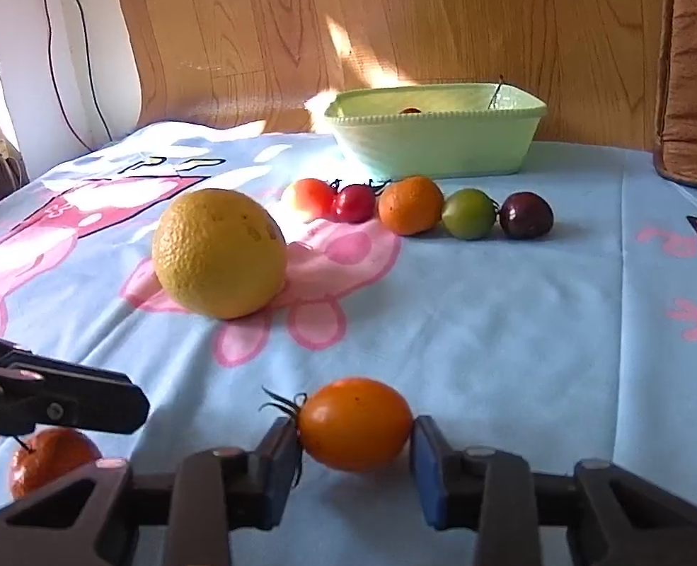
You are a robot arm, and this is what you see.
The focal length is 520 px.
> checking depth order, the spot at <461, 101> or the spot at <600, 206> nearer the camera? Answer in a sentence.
In this photo, of the spot at <461, 101> and the spot at <600, 206>, the one closer to the camera is the spot at <600, 206>.
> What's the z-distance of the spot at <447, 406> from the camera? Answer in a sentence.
The depth of the spot at <447, 406> is 18.5 cm.
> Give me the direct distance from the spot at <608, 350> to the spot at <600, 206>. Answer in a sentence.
Going straight from the spot at <608, 350> to the spot at <600, 206> covers 15.6 cm.
